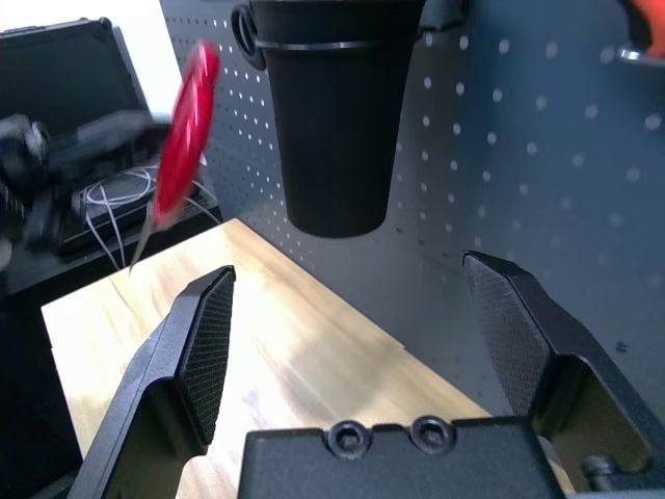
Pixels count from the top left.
(1) Find the depth of point (233, 477). (in inches) Answer in a sentence.
Solution: I'd say 12.1 inches.
(2) Find the depth of point (484, 145). (in inches) Answer in a sentence.
Solution: I'd say 8.7 inches.
(3) Find the depth of point (639, 472). (in inches) Answer in a sentence.
Solution: I'd say 2.5 inches.
(4) Find the depth of point (263, 345). (in inches) Answer in a sentence.
Solution: I'd say 15.9 inches.
